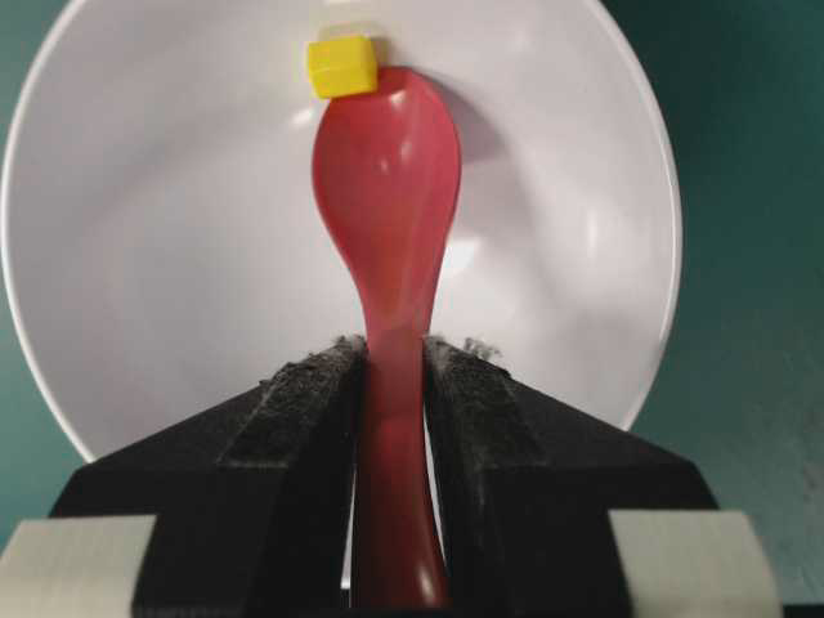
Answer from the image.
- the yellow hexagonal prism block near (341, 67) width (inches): 0.7
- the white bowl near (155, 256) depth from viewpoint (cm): 22.1
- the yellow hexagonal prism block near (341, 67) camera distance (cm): 19.1
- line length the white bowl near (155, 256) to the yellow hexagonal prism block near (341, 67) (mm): 73
